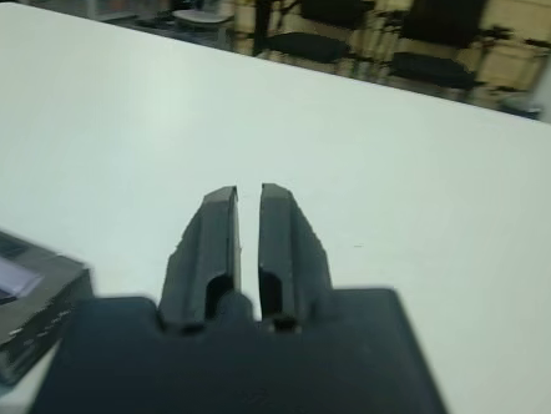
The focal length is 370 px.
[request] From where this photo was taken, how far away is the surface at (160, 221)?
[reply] It's 0.246 metres away.
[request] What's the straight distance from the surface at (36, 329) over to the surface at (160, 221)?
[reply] It's about 0.108 metres.
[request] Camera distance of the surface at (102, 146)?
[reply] Looks like 0.315 metres.
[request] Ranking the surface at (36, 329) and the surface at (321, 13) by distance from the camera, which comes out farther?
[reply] Farther: the surface at (321, 13)
